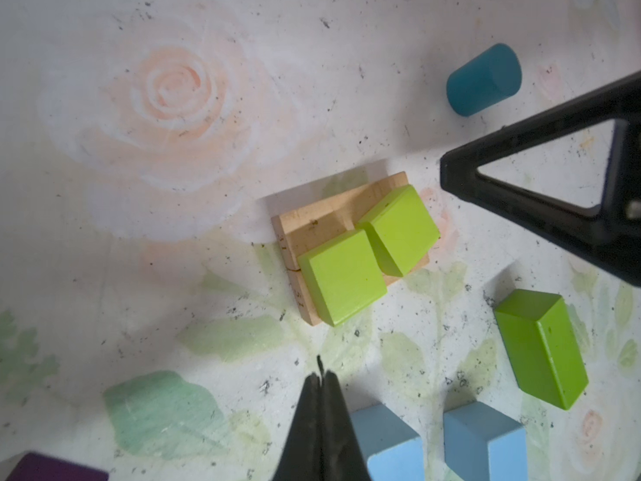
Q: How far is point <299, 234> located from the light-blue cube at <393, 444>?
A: Approximately 96 mm.
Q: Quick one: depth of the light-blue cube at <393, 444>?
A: Approximately 133 mm.
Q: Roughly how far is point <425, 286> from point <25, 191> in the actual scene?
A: Approximately 190 mm.
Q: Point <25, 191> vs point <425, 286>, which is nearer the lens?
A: Point <25, 191>.
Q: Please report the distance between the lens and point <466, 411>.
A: Approximately 182 mm.
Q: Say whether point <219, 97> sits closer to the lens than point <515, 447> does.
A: Yes.
